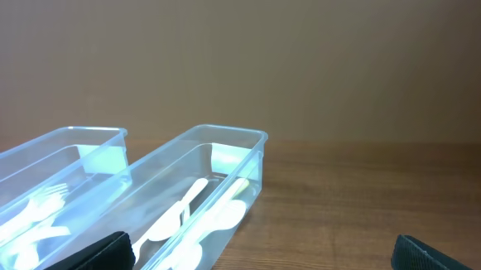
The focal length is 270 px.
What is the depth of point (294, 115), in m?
0.599
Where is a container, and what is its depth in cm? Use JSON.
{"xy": [214, 153], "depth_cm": 46.6}
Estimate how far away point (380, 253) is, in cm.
32.1
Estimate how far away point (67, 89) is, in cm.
60.1
